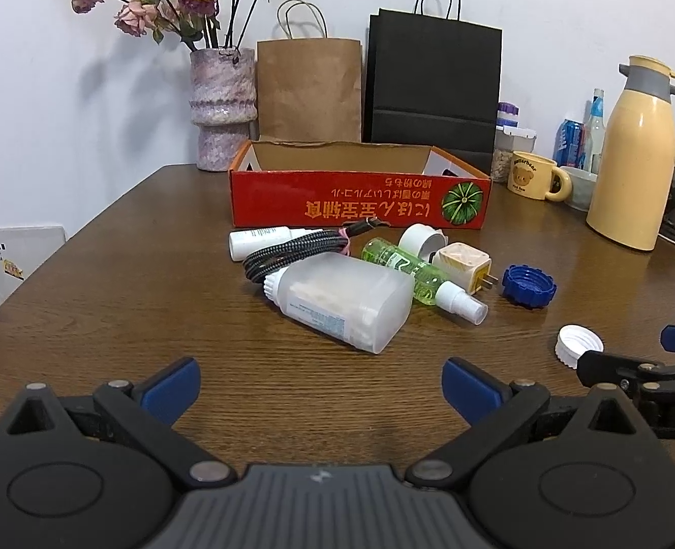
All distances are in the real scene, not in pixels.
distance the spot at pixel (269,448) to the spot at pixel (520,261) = 35.4 cm
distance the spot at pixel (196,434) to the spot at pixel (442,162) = 55.6 cm
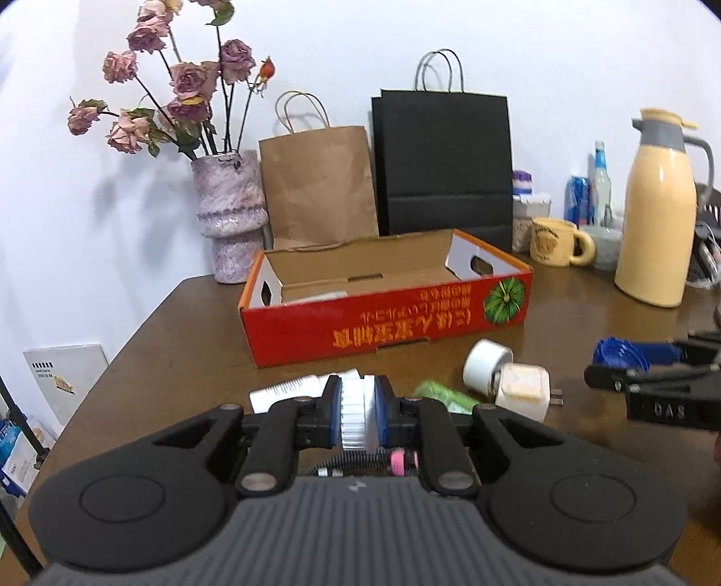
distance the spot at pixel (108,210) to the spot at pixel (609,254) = 108.1 cm
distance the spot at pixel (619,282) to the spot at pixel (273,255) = 58.9 cm
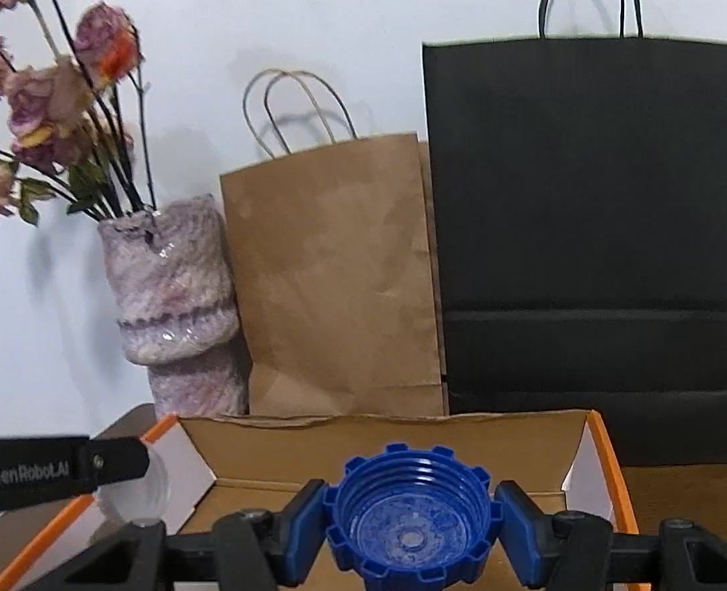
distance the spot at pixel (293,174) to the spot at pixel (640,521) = 39.8 cm
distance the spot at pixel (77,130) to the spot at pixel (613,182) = 42.4 cm
